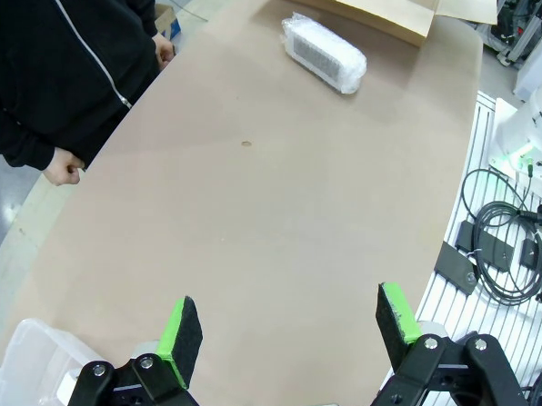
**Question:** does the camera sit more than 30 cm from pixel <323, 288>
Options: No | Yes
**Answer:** Yes

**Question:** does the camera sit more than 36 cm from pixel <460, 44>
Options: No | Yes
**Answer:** Yes

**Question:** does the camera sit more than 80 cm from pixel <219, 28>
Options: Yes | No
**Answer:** No

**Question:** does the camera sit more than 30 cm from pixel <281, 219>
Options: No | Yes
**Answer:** Yes

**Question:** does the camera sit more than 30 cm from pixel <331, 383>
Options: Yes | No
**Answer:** Yes

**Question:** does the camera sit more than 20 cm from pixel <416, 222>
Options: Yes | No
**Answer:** Yes

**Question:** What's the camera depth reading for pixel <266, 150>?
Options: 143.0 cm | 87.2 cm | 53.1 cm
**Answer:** 53.1 cm

